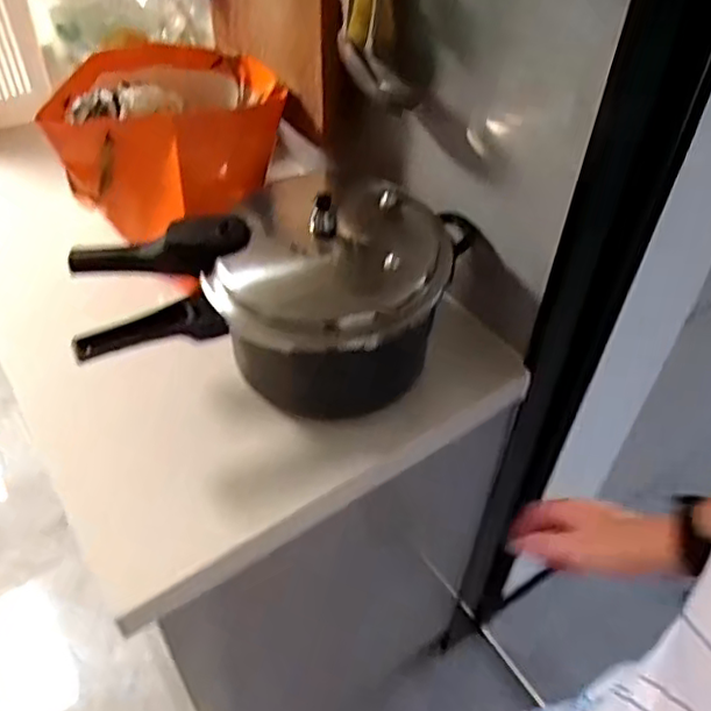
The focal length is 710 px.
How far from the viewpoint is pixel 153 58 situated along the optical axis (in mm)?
954

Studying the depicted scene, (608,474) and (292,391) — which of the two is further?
(608,474)

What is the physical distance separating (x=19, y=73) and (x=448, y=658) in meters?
1.382

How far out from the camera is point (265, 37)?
896mm

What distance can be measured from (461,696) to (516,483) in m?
0.450

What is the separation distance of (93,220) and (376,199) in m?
0.395

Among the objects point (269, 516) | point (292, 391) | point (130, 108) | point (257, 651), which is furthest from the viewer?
point (257, 651)

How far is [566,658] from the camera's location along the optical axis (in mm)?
1518

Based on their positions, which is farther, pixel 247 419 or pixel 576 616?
pixel 576 616

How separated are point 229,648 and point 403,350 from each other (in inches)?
32.54

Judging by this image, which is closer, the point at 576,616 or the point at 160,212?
the point at 160,212

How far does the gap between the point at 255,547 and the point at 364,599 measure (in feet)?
2.700

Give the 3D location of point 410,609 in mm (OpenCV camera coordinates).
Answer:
(106, 513, 1514)

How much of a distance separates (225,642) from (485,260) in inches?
39.52

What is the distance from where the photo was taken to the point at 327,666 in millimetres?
1469

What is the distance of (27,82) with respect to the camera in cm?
114.6

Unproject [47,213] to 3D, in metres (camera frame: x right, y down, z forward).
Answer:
(-0.408, -0.188, 0.891)

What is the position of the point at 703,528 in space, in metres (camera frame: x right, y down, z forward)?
(0.276, 0.136, 0.609)

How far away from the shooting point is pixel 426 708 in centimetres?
149.0

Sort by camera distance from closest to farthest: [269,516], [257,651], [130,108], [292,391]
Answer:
[269,516] → [130,108] → [292,391] → [257,651]

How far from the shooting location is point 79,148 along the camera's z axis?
2.670ft

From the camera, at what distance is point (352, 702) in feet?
4.786

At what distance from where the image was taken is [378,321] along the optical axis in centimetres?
68.4
